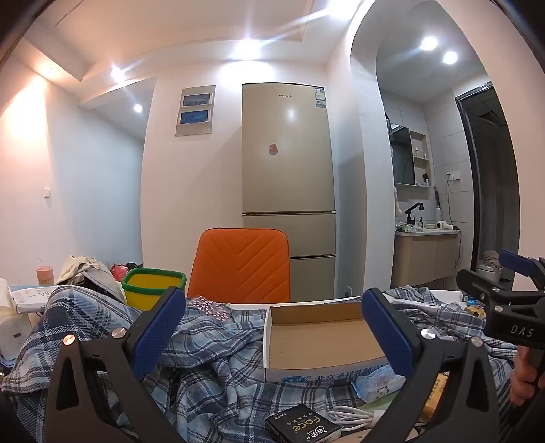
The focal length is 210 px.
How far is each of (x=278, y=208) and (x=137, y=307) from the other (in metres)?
0.885

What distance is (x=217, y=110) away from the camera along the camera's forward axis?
1.539 meters

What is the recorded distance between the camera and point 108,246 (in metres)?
2.366

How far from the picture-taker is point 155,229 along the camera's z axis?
1.561 metres

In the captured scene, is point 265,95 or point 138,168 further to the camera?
point 138,168

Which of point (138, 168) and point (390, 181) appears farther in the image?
point (138, 168)

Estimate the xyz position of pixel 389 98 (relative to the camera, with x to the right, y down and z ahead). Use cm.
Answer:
(125.8, -137.7, 165.1)

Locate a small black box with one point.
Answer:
[301, 428]

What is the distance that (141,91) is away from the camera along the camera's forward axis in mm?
1652

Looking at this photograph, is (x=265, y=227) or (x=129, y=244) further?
(x=129, y=244)

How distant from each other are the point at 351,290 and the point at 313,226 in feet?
2.215

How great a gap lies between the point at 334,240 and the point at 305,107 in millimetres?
816

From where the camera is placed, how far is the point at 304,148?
1114 mm

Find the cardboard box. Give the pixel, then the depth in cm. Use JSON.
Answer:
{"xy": [327, 375], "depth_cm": 20.6}

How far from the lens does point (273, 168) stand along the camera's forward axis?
3.625 ft

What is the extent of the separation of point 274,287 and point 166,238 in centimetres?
127.7

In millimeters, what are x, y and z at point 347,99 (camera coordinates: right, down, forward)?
(583, -988, 1322)

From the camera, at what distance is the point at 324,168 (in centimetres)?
113.1

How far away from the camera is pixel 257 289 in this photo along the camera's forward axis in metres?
0.672

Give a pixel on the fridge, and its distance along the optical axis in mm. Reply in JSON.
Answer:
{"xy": [288, 191], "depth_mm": 1118}
